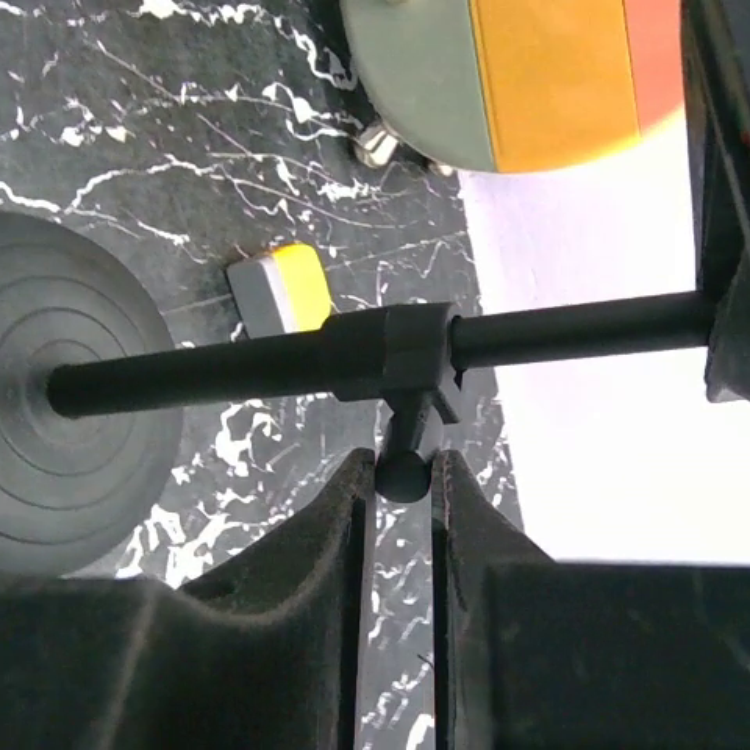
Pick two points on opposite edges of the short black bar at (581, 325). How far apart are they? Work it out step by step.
Actual span: about 1.1 cm
Opposite edges: (580, 305), (585, 357)
Apparent span = sqrt((585 - 580)^2 + (357 - 305)^2) = 52 px
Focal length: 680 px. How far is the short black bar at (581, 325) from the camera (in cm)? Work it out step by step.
Depth = focal length * actual span / apparent span = 680 * 1.1 / 52 = 14.4 cm
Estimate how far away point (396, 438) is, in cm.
13.7
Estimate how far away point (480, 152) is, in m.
0.384
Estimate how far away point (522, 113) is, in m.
0.371
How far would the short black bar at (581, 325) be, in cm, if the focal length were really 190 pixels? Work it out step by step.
Depth = focal length * actual span / apparent span = 190 * 1.1 / 52 = 4.0 cm
